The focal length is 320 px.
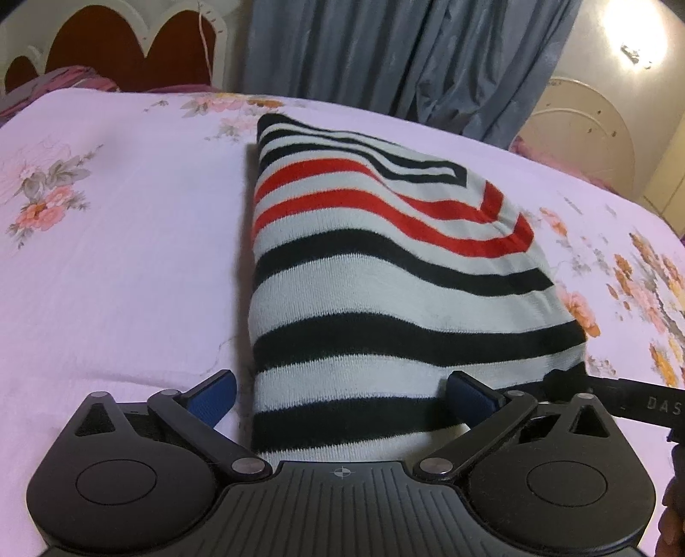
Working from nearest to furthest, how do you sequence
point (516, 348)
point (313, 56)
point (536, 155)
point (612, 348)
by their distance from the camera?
point (516, 348), point (612, 348), point (313, 56), point (536, 155)

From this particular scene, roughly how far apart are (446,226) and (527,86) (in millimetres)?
1584

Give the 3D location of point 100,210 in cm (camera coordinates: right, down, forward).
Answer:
(-18.6, -6.6, 18.8)

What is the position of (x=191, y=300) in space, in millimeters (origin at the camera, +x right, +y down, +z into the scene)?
(-85, 2, 165)

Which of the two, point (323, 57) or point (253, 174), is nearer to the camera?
point (253, 174)

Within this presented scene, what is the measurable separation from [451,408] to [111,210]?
257mm

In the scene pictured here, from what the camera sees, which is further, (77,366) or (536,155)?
(536,155)

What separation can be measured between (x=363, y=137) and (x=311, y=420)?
0.249 metres

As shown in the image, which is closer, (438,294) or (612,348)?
(438,294)

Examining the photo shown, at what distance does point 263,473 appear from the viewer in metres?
0.060

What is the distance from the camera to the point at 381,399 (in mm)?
114

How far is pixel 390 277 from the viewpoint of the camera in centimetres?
14.4

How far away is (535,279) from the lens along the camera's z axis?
0.626 feet

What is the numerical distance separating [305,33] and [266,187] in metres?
1.335

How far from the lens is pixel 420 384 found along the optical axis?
0.410 feet

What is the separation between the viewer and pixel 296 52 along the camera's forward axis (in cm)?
107.0

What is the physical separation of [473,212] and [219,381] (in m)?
0.215

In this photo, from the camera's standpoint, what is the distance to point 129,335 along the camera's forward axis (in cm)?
14.1

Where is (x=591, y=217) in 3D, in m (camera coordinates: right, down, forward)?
(0.452, -0.143, 0.439)

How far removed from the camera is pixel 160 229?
19.2 centimetres

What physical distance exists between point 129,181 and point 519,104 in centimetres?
167.0

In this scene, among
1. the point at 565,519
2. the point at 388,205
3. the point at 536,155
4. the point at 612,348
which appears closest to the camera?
the point at 565,519

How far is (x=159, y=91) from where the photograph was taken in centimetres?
104.1
